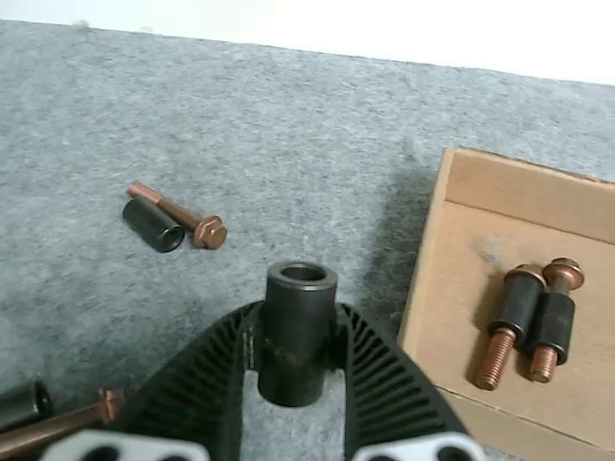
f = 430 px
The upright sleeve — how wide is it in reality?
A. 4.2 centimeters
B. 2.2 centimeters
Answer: B
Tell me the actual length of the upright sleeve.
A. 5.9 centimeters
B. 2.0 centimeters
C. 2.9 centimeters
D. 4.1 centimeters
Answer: D
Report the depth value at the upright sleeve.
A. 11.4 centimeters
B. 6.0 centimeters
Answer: A
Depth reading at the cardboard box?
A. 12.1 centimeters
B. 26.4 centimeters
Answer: B
